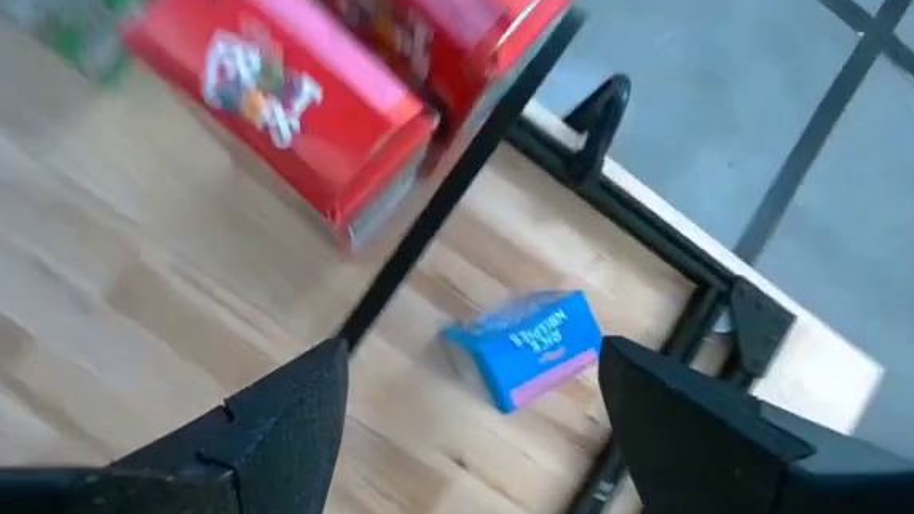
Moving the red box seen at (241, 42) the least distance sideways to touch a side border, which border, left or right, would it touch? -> left
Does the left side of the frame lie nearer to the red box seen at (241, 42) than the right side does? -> yes
